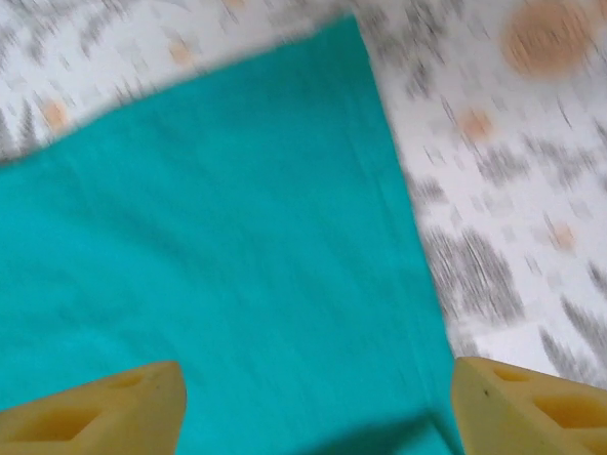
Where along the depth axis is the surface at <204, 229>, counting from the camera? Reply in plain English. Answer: The camera sees the surface at <204, 229> at a depth of 8.0 in.
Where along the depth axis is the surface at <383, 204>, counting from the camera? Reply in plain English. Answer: The camera sees the surface at <383, 204> at a depth of 7.6 in.
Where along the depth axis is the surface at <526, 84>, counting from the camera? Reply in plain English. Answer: The camera sees the surface at <526, 84> at a depth of 7.2 in.
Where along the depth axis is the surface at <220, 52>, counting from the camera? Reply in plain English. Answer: The camera sees the surface at <220, 52> at a depth of 8.1 in.
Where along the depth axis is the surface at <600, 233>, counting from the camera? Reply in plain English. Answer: The camera sees the surface at <600, 233> at a depth of 7.1 in.
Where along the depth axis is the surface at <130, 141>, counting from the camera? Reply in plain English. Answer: The camera sees the surface at <130, 141> at a depth of 8.3 in.
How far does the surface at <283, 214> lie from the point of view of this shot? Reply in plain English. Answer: Measured from the camera, the surface at <283, 214> is 7.8 in away.
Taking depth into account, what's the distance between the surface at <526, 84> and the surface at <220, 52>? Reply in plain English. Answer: Straight-line distance, the surface at <526, 84> to the surface at <220, 52>: 5.9 in.
